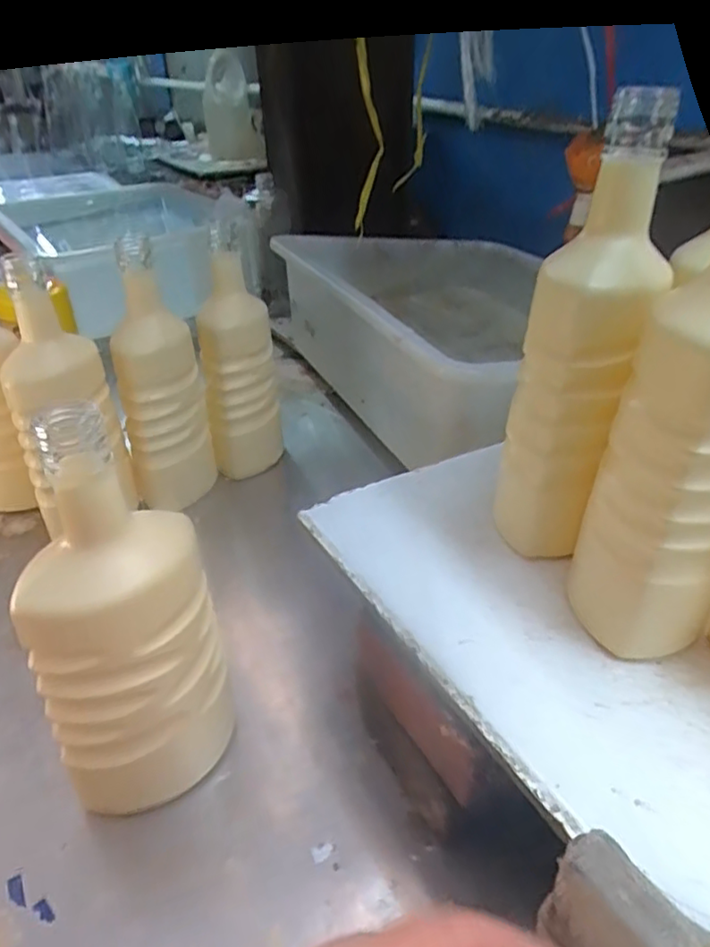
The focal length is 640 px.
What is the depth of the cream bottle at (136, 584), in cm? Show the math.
Edge pixels: (63, 406), (163, 804)
True size ≈ 22.7 cm
Size in pixels = √((163 - 63)² + (804 - 406)²) = 410 px
Depth = focal length · true size / size in pixels = 640 · 22.7 / 410 = 35.4 cm
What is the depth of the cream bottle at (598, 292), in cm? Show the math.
Edge pixels: (675, 87), (506, 545)
True size ≈ 27.5 cm
Size in pixels = √((675 - 506)² + (545 - 87)²) = 488 px
Depth = focal length · true size / size in pixels = 640 · 27.5 / 488 = 36.1 cm
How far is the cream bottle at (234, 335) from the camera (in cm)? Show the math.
Edge pixels: (219, 222), (249, 477)
True size ≈ 26.8 cm
Size in pixels = √((249 - 219)² + (477 - 222)²) = 257 px
Depth = focal length · true size / size in pixels = 640 · 26.8 / 257 = 66.7 cm
